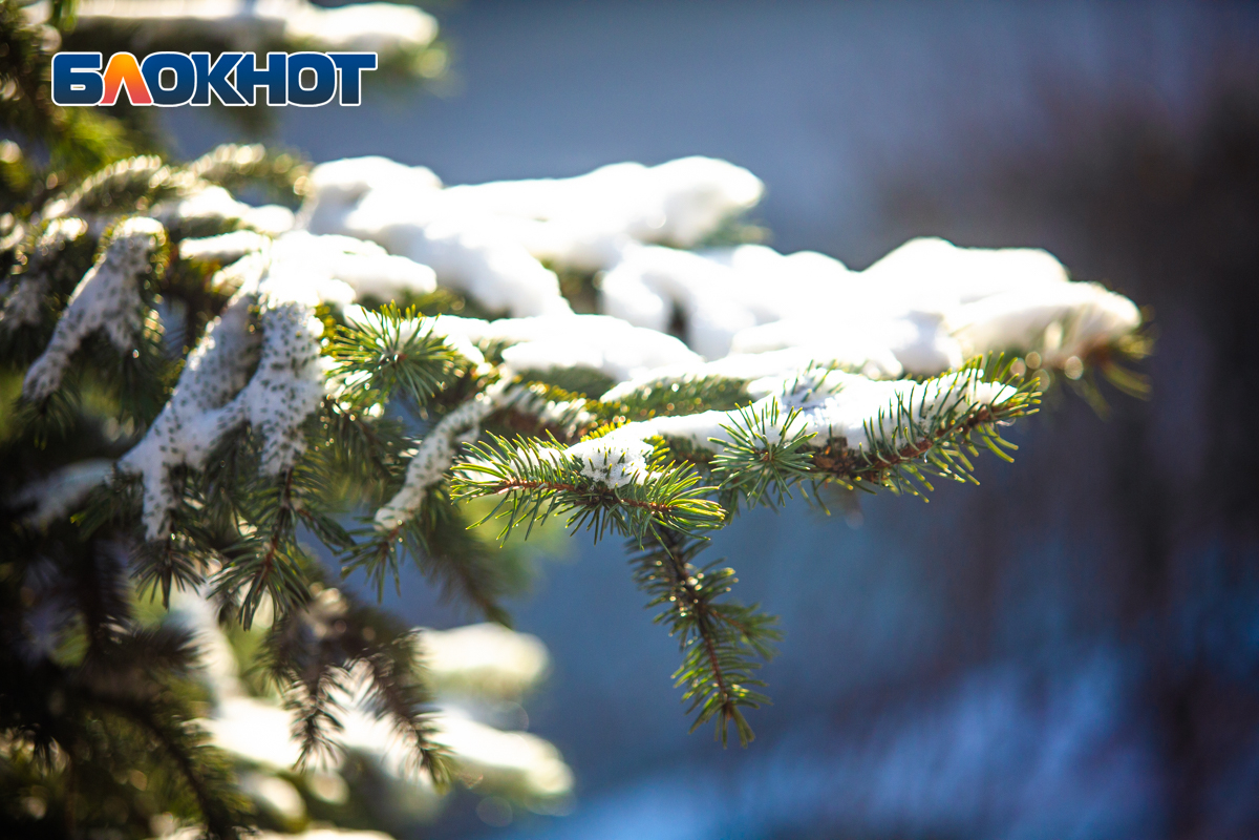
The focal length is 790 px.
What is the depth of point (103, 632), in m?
0.365
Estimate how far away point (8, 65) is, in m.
0.371
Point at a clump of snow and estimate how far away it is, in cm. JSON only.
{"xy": [869, 303], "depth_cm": 36.7}
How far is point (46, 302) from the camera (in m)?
0.331
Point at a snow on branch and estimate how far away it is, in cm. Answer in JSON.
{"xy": [103, 302], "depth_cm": 31.4}
